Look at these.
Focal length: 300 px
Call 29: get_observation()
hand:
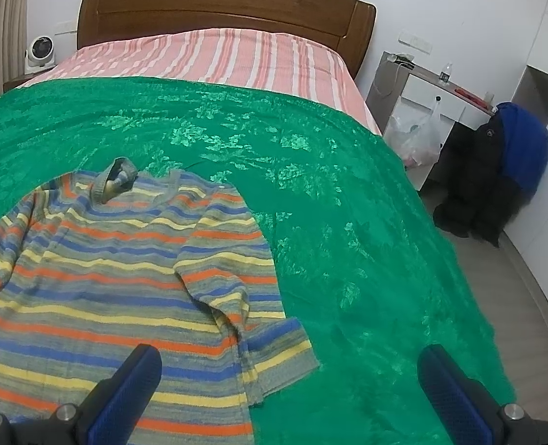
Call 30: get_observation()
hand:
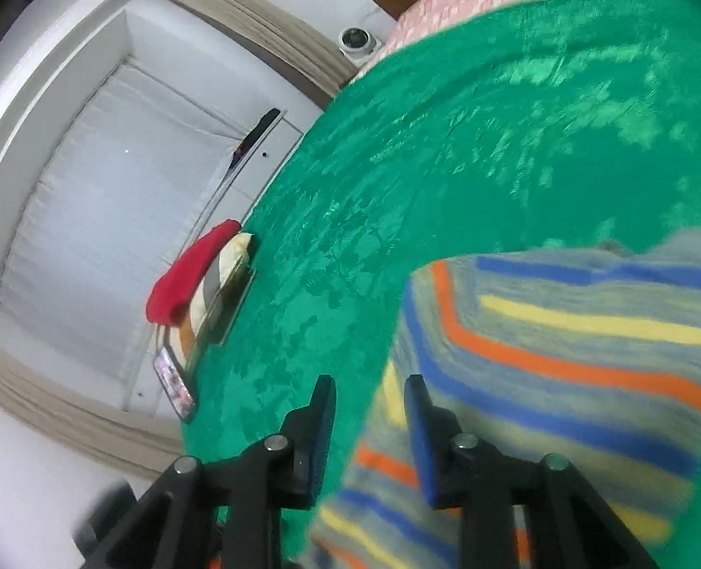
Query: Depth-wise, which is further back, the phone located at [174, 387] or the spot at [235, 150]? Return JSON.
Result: {"estimate": "spot at [235, 150]"}
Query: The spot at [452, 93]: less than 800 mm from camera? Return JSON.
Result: {"estimate": true}
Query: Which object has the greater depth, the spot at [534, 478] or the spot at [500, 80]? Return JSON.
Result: {"estimate": "spot at [500, 80]"}
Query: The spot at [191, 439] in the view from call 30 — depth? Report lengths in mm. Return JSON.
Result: {"estimate_mm": 434}
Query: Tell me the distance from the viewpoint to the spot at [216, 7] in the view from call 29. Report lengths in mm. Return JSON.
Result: {"estimate_mm": 1432}
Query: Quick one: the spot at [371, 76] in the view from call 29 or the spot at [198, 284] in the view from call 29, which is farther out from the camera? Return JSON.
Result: {"estimate": "spot at [371, 76] in the view from call 29"}
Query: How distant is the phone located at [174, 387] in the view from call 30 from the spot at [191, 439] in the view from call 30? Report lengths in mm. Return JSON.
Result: {"estimate_mm": 118}
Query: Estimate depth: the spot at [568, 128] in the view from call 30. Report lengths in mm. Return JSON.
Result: {"estimate_mm": 186}
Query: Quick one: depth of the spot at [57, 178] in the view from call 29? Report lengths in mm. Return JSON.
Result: {"estimate_mm": 411}
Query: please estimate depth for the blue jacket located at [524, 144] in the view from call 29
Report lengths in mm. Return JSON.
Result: {"estimate_mm": 1376}
